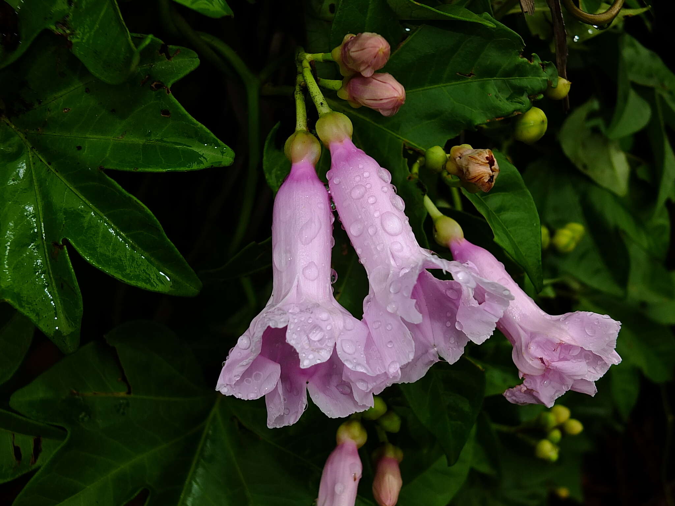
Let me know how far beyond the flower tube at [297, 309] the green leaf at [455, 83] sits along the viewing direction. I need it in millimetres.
25 mm
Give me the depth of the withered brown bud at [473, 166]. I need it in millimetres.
175 mm
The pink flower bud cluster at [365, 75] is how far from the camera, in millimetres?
173 mm
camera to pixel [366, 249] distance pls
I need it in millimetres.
170 mm
